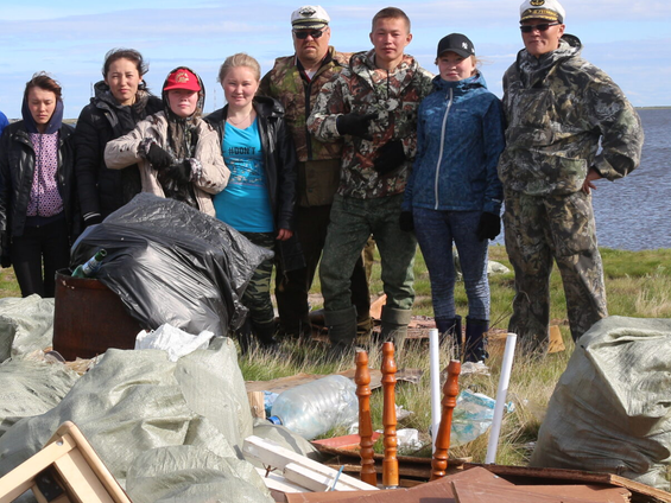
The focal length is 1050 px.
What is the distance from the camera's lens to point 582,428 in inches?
168

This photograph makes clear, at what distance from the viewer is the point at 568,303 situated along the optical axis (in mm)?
6385

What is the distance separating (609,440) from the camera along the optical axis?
4.23 meters

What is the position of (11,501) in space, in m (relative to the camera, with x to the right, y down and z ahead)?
(-0.98, 0.76, 3.07)

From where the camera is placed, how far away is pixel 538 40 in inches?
242

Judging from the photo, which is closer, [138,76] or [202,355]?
[202,355]

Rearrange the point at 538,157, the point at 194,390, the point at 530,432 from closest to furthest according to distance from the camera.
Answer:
the point at 194,390, the point at 530,432, the point at 538,157

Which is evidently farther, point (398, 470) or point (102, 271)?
point (102, 271)

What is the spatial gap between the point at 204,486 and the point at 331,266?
3532 mm

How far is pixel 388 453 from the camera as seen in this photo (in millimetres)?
4249

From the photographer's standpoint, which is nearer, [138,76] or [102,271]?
[102,271]

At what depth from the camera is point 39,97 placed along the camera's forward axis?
20.6ft

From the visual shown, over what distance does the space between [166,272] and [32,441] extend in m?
2.11

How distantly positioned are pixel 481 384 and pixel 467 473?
1807mm

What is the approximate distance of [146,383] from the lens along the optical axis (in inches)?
143

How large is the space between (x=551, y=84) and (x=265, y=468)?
10.3 ft

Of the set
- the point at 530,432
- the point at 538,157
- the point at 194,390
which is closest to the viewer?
the point at 194,390

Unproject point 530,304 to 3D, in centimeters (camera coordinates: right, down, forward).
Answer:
(120, 33, 670)

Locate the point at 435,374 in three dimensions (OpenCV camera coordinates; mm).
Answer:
(412, 515, 4445)

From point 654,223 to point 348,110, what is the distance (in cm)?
2096

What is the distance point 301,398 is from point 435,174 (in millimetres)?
1762

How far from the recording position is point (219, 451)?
11.8 feet

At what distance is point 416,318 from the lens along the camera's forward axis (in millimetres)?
8357
